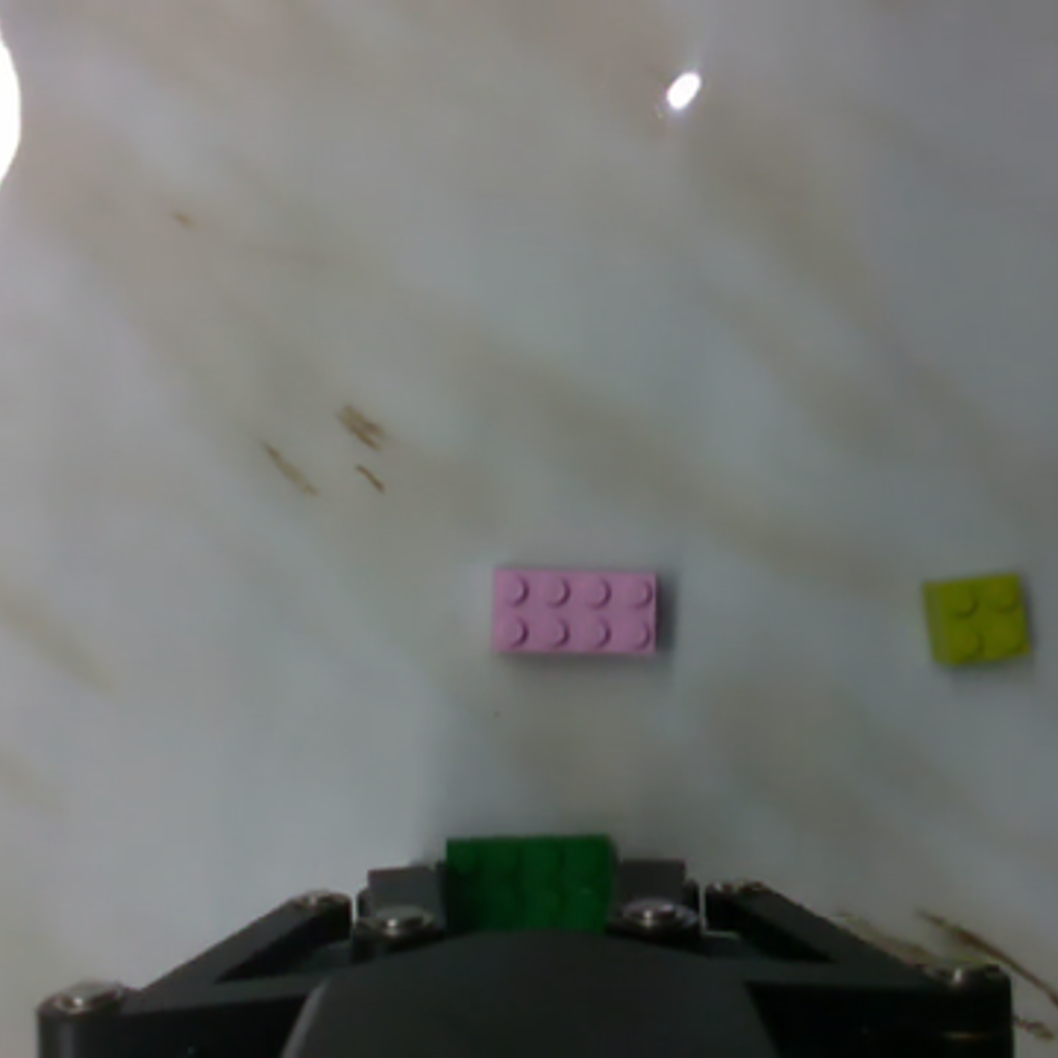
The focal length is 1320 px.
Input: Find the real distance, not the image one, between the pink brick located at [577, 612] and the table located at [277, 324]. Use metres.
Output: 0.083 metres
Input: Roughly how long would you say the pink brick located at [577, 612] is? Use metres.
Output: 0.032 metres
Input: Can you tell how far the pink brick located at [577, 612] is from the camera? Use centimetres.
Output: 25.7 centimetres
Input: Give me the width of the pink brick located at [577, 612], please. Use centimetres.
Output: 1.6 centimetres
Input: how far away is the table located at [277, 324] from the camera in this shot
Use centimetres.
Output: 26.6 centimetres
